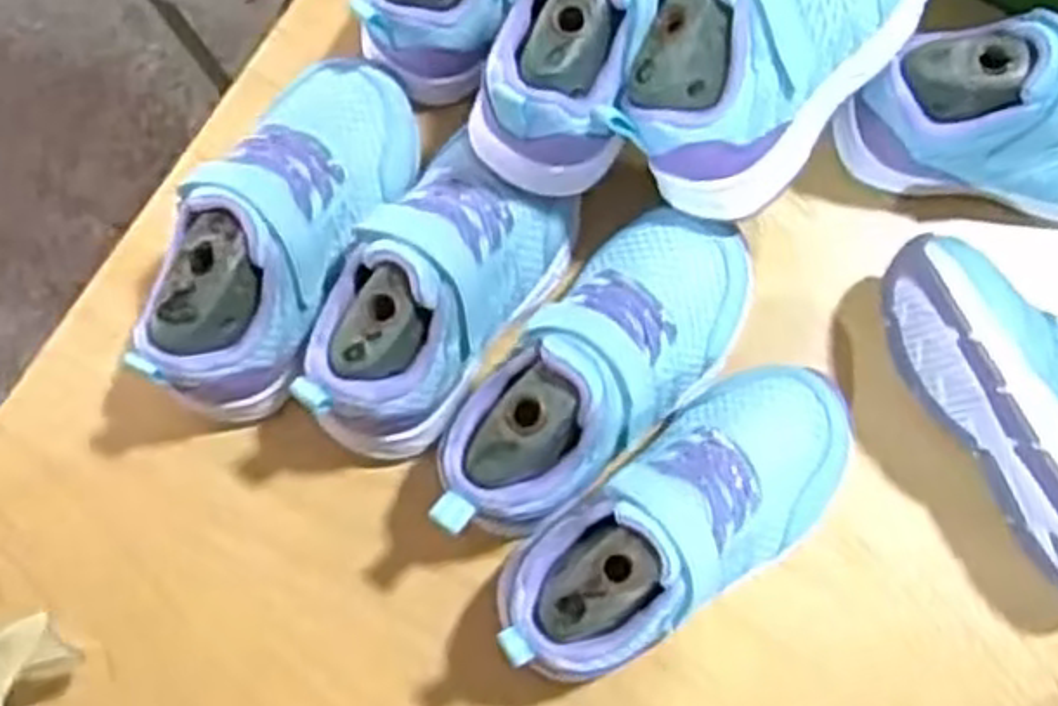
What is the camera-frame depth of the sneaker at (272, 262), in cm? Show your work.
Edges: (371, 63), (175, 396)
Actual size parallel to the image plane ≈ 15.3 cm
Size in pixels = √((371 − 175)² + (396 − 63)²) = 386 px
Focal length ≈ 1110 px
Depth = focal length × actual size / size in pixels = 1110 × 15.3 / 386 = 44.0 cm
